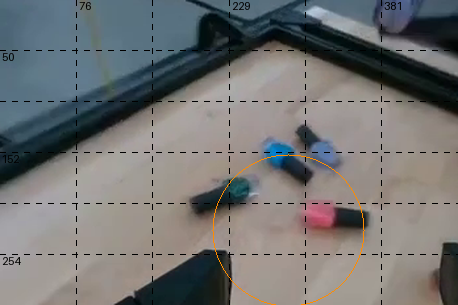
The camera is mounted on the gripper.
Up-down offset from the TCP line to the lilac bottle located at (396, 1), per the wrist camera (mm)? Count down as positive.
-69
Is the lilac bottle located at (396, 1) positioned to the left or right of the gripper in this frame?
right
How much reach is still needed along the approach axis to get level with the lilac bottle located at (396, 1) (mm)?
150
